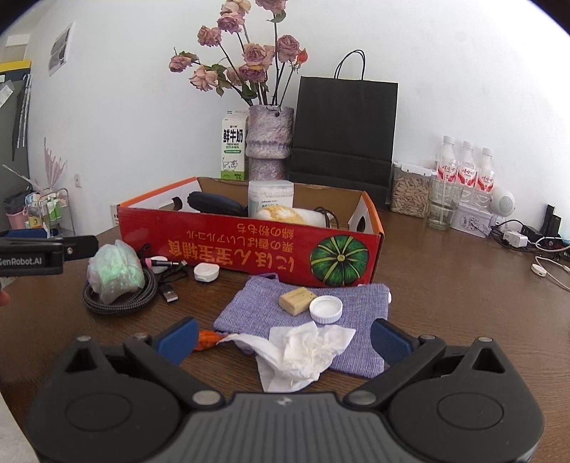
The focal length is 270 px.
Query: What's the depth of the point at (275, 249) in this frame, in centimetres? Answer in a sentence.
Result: The estimated depth of the point at (275, 249) from the camera is 27.8 centimetres.
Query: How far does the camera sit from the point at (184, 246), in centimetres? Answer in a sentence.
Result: The point at (184, 246) lies at roughly 30.0 centimetres from the camera.
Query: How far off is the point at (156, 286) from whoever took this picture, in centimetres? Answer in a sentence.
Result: Relative to the camera, the point at (156, 286) sits at a depth of 26.0 centimetres.
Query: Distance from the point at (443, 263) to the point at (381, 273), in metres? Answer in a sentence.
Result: The 3D distance between the point at (381, 273) and the point at (443, 263) comes to 0.139 metres.
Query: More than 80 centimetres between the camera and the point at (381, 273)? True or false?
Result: false
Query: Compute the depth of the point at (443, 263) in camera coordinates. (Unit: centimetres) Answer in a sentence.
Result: Relative to the camera, the point at (443, 263) sits at a depth of 37.6 centimetres.
